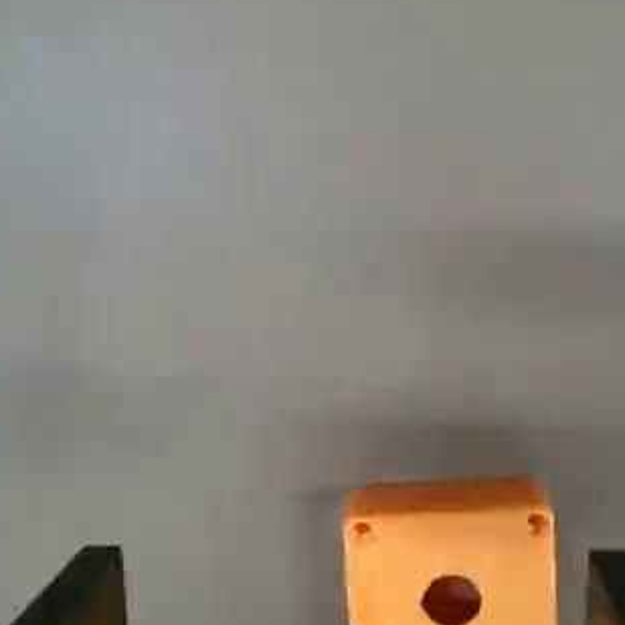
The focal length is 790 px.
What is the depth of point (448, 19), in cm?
29.2
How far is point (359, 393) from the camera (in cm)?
31.1
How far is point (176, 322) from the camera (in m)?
0.305
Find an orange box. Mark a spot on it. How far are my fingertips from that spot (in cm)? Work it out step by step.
Where the fingertips would meet: pixel (360, 561), depth ≈ 15.6 cm
Orange box: pixel (450, 559), depth ≈ 28.5 cm
Ahead = object depth - fingertip depth = 28.5 - 15.6 = 12.9 cm
Right of the fingertips ≈ 2.6 cm
Down from the fingertips ≈ 4.1 cm
Total distance = √(ahead² + right² + down²) = √(12.9² + 2.6² + 4.1²) = 13.8 cm
